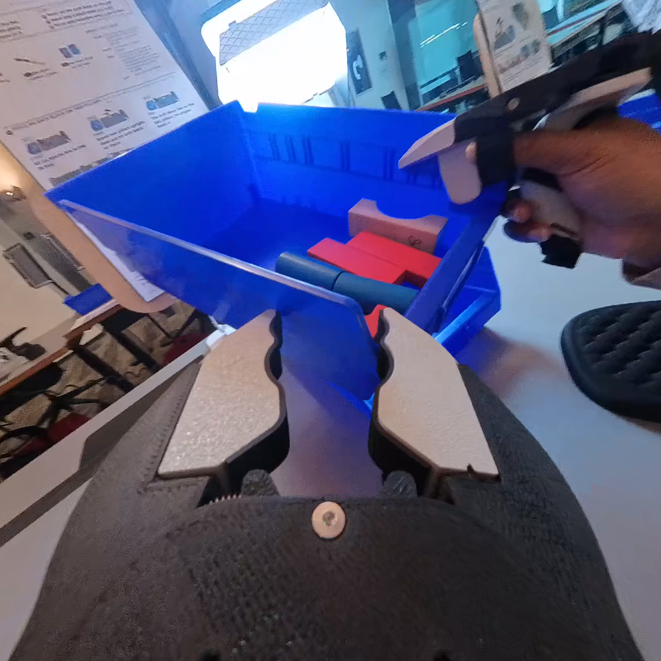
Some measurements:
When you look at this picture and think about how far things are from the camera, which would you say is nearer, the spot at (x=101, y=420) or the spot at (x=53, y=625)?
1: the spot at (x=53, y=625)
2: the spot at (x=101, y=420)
1: the spot at (x=53, y=625)
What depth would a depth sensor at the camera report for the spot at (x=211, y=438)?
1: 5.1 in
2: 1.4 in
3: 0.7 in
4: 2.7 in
4: 2.7 in
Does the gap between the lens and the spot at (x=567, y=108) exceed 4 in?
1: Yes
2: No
1: Yes
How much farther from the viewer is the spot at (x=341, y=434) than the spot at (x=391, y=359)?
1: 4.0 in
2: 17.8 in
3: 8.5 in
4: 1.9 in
3: 8.5 in
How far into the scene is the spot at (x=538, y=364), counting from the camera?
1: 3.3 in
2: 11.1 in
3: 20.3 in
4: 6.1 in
2: 11.1 in
